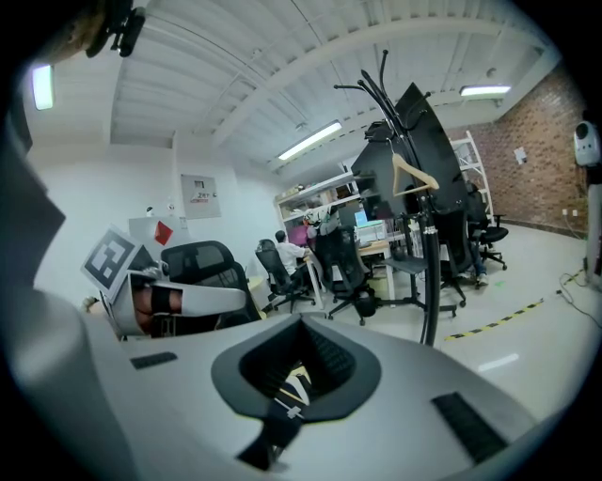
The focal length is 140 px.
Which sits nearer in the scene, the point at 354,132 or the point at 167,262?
the point at 167,262

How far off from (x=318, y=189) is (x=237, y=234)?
1.76 m

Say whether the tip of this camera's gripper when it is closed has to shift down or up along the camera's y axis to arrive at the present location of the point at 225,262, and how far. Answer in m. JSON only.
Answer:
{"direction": "down", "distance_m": 0.067}

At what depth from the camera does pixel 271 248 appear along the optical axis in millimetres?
1756

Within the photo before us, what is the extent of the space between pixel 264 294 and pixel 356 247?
1610mm

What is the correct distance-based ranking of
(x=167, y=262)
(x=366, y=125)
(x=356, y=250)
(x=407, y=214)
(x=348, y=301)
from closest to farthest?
(x=167, y=262) < (x=407, y=214) < (x=356, y=250) < (x=348, y=301) < (x=366, y=125)

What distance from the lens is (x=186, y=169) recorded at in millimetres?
1400

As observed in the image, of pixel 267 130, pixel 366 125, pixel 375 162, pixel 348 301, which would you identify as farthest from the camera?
pixel 366 125

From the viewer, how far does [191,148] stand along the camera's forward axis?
1.47m

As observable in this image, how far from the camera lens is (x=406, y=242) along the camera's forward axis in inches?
44.80

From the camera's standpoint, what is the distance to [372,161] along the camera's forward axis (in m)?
1.07

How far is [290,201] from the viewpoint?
3.11m

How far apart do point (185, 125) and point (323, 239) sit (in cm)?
236.8

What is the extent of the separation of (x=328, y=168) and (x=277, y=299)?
3.18 m

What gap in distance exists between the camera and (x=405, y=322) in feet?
3.41

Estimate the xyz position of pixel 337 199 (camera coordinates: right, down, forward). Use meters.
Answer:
(0.796, -0.813, 2.871)

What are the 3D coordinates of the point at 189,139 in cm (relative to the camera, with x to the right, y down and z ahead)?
(-153.4, -138.2, 144.3)

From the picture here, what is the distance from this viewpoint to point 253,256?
213.7 cm

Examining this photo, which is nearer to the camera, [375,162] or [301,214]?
[375,162]

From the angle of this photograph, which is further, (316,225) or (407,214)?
(316,225)

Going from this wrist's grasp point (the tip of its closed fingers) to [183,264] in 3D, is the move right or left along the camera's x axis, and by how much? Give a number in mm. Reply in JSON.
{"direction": "left", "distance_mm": 467}

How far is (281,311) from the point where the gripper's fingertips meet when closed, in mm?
2184

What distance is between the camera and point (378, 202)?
121.8 centimetres

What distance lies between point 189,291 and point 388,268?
1.59 meters

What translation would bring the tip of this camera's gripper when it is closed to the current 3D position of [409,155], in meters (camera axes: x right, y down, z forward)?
(0.405, -0.353, 0.286)

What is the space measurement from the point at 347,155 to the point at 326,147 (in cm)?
49.9

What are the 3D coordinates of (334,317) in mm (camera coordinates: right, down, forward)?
(417, 943, 1537)
